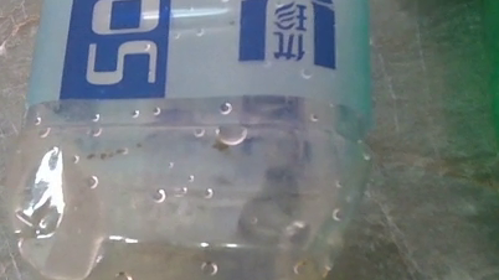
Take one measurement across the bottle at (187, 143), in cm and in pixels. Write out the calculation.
Real size: about 5.0 cm
Opposite edges: (19, 143), (363, 143)
Apparent size = 363 - 19 = 344 px
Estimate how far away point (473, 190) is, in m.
0.103
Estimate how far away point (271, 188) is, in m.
0.063
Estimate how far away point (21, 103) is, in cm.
14.8
